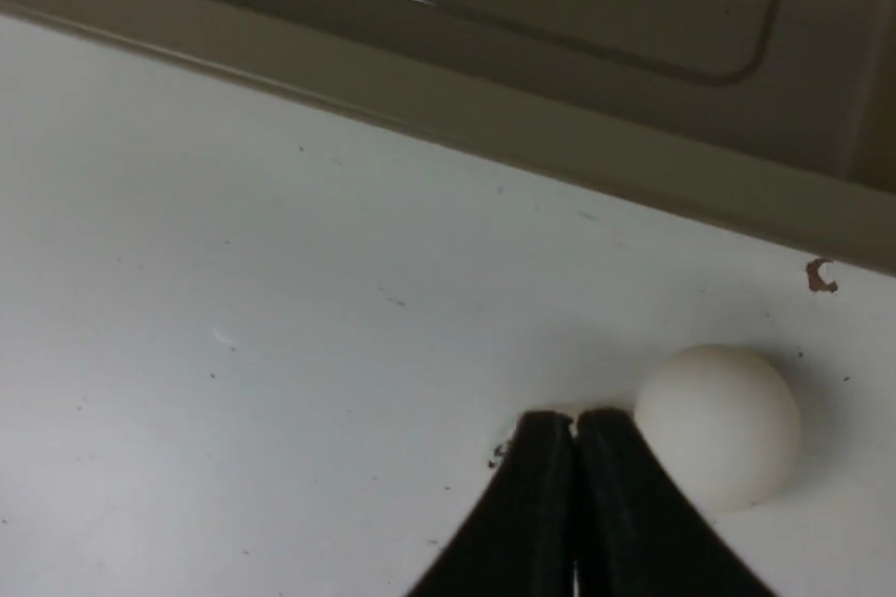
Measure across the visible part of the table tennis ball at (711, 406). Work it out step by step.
Actual span ≈ 4.0 cm
Opposite edges: (676, 353), (769, 494)
Span in the image = sqrt((769 - 676)^2 + (494 - 353)^2) = 169 px
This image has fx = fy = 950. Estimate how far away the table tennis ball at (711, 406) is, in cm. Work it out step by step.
Depth = focal length * actual span / span in the image = 950 * 4.0 / 169 = 22.5 cm
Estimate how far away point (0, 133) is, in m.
0.28
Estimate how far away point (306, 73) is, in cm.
18.7
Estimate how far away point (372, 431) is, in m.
0.26
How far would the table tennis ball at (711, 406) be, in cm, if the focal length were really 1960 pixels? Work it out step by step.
Depth = focal length * actual span / span in the image = 1960 * 4.0 / 169 = 46.4 cm
